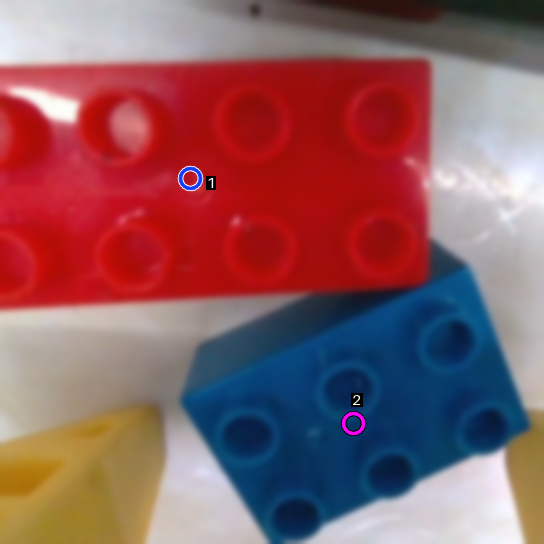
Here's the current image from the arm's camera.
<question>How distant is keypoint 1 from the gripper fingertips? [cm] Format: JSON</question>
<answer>{"estimate_cm": 5.6}</answer>
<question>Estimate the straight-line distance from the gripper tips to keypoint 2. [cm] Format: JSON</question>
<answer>{"estimate_cm": 1.9}</answer>
